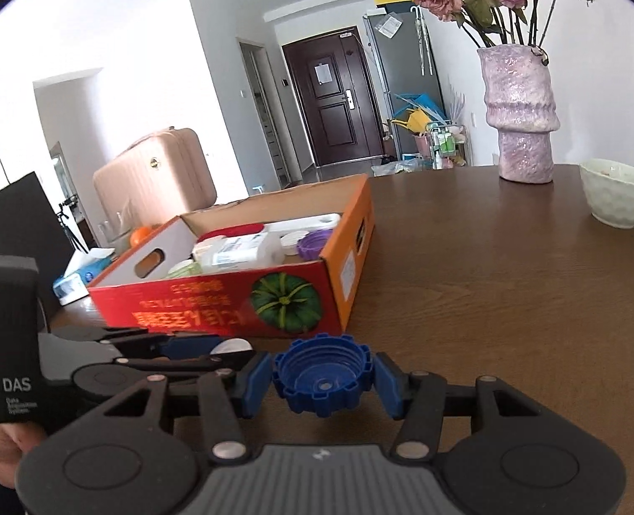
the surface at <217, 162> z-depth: 286.2 cm
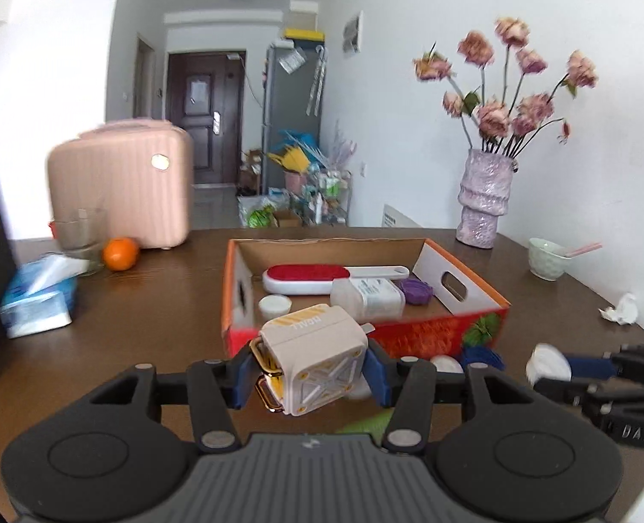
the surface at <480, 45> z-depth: 44.9 cm
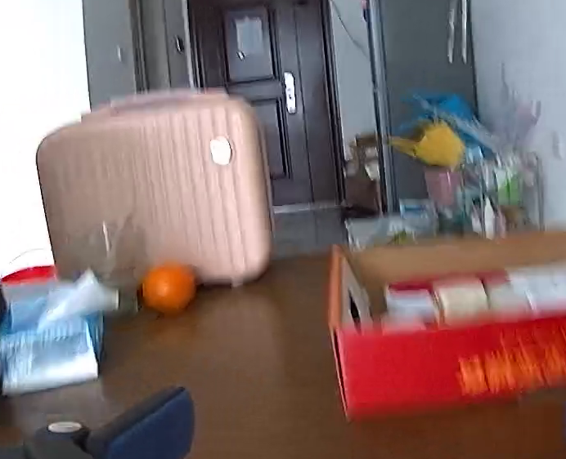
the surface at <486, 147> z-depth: 253.1 cm
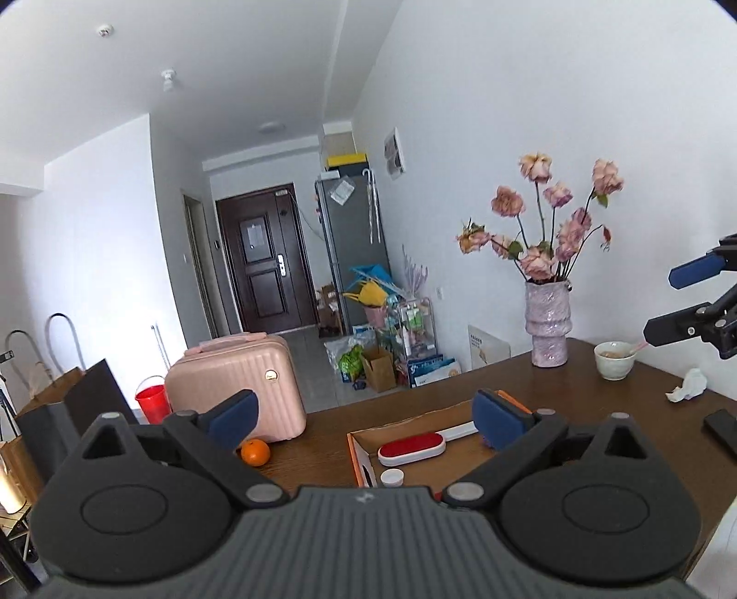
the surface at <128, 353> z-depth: 254.5 cm
